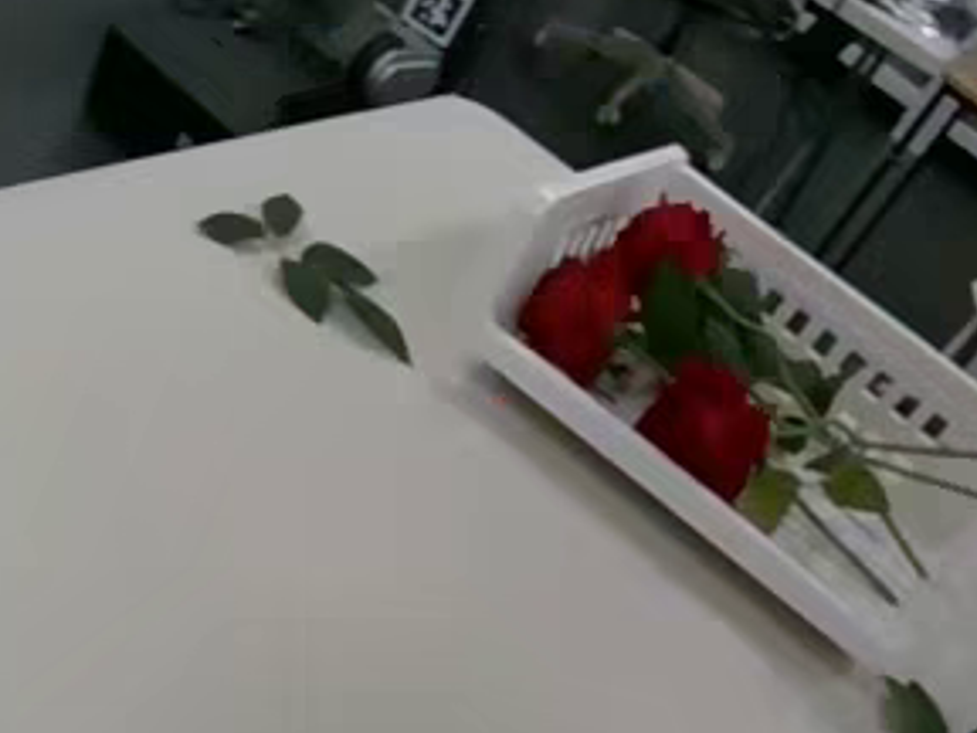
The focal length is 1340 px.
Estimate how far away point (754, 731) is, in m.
0.728
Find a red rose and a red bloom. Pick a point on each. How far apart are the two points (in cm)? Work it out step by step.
Red rose: pixel (703, 419), depth ≈ 80.5 cm
Red bloom: pixel (581, 313), depth ≈ 85.2 cm
Difference in the image plane ≈ 9.9 cm
Depth difference = 85.2 - 80.5 = 4.7 cm
Total distance = sqrt(difference in the image plane^2 + depth difference^2) = sqrt(9.9^2 + 4.7^2) = 11.0 cm
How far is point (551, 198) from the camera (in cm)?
82.3
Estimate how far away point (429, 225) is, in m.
1.001
